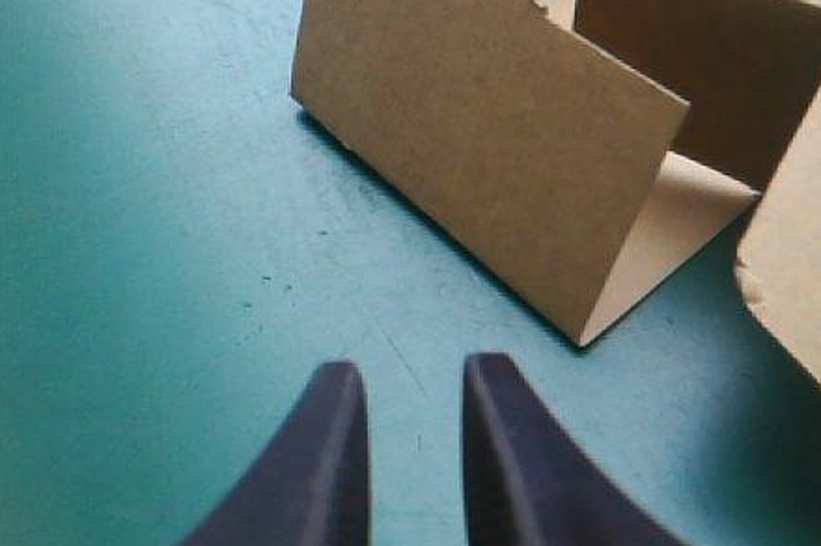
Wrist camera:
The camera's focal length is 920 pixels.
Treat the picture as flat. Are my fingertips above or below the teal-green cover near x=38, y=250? Below
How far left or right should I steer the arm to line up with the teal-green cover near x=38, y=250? 152 mm to the left
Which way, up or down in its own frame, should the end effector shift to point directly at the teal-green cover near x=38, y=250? Down
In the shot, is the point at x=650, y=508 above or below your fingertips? Below
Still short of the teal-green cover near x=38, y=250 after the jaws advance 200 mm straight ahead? Yes
